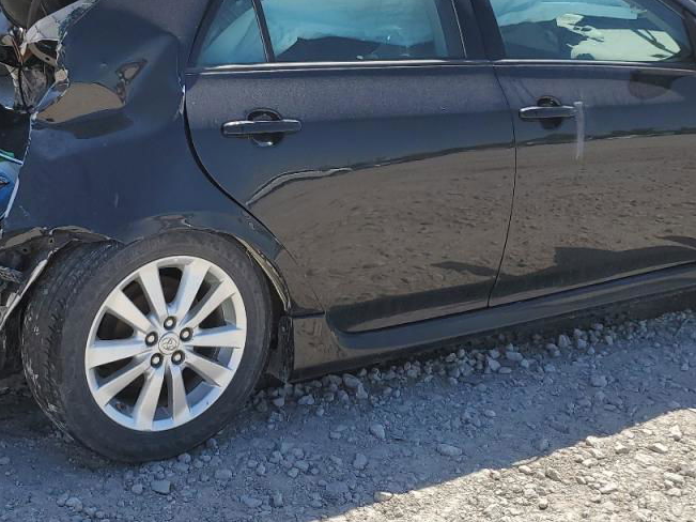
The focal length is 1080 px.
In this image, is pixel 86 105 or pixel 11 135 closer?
pixel 86 105

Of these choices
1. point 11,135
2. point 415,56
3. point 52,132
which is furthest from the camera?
point 11,135

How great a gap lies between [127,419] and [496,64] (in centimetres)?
177

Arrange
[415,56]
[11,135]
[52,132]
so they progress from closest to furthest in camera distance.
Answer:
1. [52,132]
2. [415,56]
3. [11,135]

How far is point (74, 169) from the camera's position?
3106 millimetres

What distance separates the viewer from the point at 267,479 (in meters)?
3.42

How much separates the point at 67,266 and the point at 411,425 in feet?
4.46

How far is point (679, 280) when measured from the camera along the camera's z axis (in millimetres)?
4536

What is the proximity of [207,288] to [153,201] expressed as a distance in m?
0.36

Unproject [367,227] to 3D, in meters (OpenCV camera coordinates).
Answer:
(0.06, -0.11, 3.58)

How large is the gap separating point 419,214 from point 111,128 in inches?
43.4

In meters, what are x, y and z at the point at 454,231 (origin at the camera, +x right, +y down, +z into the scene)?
(0.37, -0.10, 3.79)

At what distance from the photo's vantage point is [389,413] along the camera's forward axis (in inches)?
153

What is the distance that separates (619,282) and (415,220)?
3.58ft

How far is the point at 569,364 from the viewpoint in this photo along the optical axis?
4.40m

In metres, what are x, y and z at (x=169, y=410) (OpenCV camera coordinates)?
(-0.56, 0.47, 3.40)

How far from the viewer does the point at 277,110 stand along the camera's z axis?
3383 mm

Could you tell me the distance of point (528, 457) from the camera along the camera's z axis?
12.1ft

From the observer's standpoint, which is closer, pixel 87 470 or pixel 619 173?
pixel 87 470

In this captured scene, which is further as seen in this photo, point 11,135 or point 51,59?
point 11,135

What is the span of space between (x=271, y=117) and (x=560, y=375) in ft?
5.47

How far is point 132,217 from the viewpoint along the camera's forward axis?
314cm

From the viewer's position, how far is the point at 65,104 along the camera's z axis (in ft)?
10.3
